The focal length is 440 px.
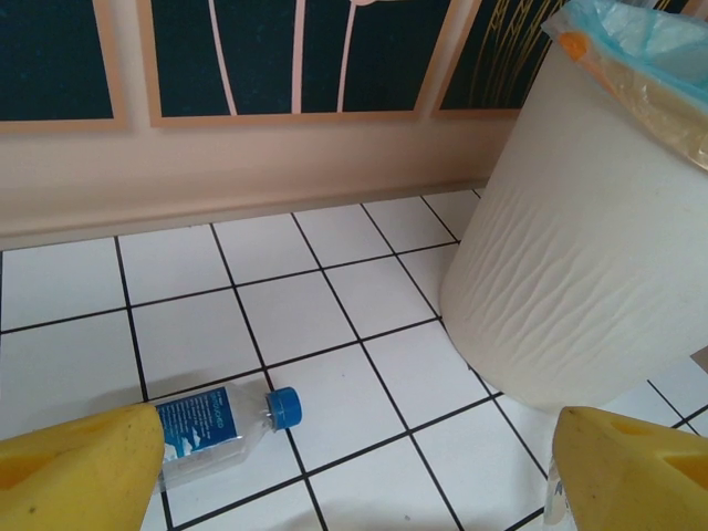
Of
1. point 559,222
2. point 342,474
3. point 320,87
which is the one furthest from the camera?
point 320,87

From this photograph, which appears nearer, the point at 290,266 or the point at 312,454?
the point at 312,454

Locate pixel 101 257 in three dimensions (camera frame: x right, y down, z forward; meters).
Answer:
(-0.254, -0.011, 0.440)

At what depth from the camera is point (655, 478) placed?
0.06 metres

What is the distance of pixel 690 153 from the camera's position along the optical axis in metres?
0.23

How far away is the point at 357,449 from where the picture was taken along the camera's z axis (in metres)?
0.37

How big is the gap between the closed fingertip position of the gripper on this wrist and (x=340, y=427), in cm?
30.0

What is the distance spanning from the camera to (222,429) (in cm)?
29.9

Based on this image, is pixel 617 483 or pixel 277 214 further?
pixel 277 214

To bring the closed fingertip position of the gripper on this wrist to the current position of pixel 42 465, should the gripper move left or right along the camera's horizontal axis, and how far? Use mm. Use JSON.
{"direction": "left", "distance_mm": 51}

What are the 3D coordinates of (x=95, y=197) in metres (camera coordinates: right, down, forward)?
(-0.273, -0.075, 0.463)

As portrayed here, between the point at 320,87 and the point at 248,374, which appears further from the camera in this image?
the point at 320,87

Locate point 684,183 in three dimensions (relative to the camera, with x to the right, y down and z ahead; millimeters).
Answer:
(186, -47, 242)

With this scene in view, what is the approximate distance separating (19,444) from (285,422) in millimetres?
277

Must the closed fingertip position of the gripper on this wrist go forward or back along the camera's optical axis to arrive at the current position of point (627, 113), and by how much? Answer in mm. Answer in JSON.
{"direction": "forward", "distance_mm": 153}

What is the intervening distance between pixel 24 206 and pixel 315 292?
1.003 ft

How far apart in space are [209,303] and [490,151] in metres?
0.51

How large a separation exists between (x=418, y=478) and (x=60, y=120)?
448 mm

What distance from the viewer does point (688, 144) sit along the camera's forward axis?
230 millimetres

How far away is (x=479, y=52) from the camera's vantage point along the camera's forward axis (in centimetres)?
54.8

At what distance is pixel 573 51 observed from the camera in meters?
0.27

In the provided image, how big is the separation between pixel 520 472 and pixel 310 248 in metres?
0.31

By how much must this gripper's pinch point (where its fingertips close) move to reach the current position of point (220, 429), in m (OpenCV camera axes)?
(-0.091, 0.077, 0.205)

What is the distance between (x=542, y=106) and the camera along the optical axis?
1.015 feet

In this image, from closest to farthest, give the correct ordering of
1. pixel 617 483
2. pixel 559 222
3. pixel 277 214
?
1. pixel 617 483
2. pixel 559 222
3. pixel 277 214

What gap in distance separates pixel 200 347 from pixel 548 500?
1.070ft

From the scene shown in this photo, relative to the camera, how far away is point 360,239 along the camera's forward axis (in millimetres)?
545
